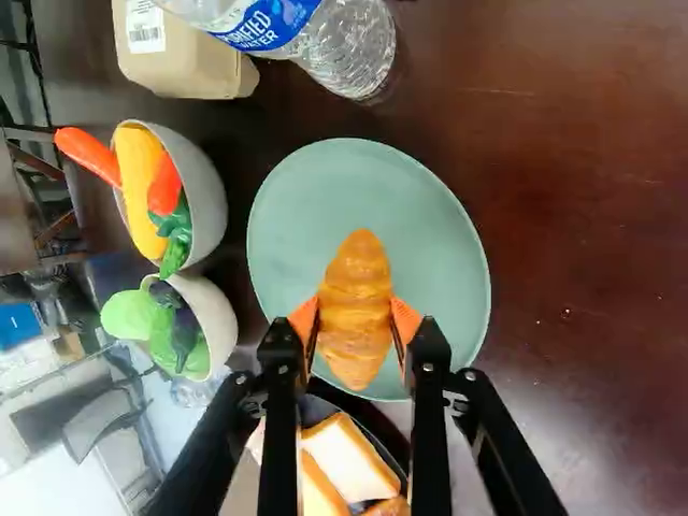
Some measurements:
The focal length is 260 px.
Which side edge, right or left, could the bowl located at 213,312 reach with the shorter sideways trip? Left.
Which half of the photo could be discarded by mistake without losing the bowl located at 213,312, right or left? Right.
